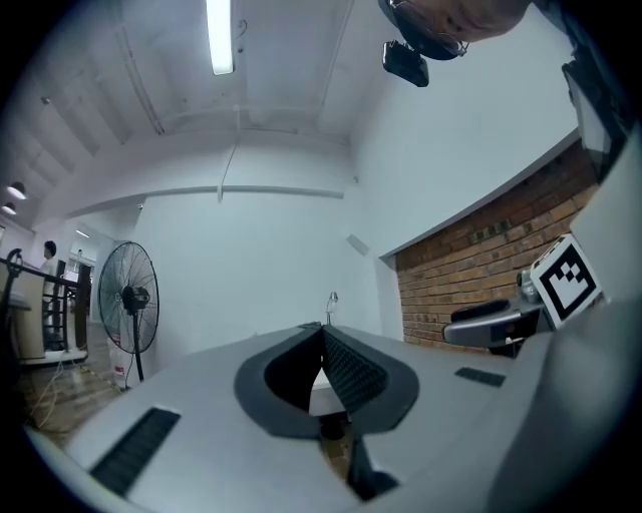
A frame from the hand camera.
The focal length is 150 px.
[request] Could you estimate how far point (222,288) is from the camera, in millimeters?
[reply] 1016
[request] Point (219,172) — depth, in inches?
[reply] 48.9
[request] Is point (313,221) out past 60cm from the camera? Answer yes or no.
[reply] Yes.
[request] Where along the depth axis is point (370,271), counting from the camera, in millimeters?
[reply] 1215
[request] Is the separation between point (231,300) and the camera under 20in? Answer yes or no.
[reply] No.
